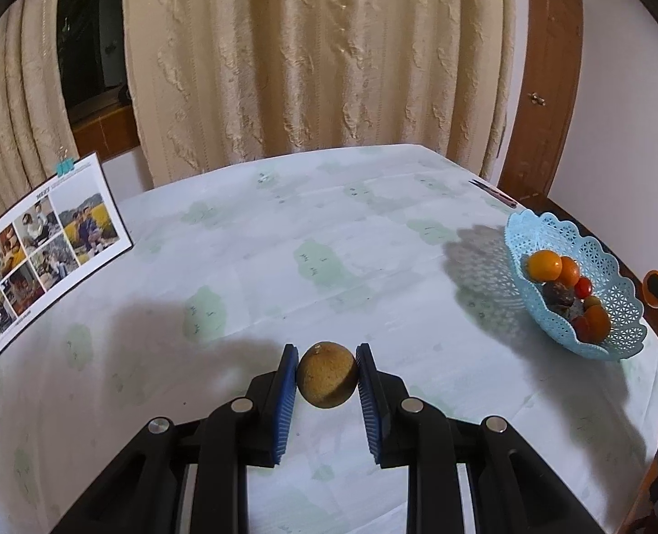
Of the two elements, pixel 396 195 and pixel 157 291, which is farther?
pixel 396 195

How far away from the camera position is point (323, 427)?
16.4 cm

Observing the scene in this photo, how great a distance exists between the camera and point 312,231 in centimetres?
32.6

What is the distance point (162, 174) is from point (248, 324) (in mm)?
523

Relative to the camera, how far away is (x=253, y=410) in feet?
0.235

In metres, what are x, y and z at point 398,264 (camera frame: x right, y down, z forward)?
(0.072, -0.003, 0.285)

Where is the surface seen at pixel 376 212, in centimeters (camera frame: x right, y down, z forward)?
(6.1, -7.1, 35.7)

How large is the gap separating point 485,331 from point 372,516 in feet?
0.588

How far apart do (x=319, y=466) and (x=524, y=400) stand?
0.168m

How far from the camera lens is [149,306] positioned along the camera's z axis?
23.7cm

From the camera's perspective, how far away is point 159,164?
524 mm

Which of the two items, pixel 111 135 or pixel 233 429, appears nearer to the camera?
pixel 233 429

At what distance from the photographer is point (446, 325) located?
226 millimetres

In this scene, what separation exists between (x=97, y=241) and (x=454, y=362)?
42.2 cm

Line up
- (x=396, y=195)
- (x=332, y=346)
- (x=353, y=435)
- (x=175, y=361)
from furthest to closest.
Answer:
(x=396, y=195) > (x=175, y=361) > (x=353, y=435) > (x=332, y=346)

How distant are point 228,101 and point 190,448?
1.938 ft

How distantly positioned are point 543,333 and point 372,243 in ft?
0.697

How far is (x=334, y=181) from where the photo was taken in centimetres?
42.2

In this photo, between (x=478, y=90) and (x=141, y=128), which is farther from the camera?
(x=478, y=90)

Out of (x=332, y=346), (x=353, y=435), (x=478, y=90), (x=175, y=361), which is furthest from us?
(x=478, y=90)

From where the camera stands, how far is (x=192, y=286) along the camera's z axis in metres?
0.258

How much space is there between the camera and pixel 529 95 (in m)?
1.032

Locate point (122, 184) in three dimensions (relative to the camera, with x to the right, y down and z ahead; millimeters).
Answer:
(-538, -223, 560)
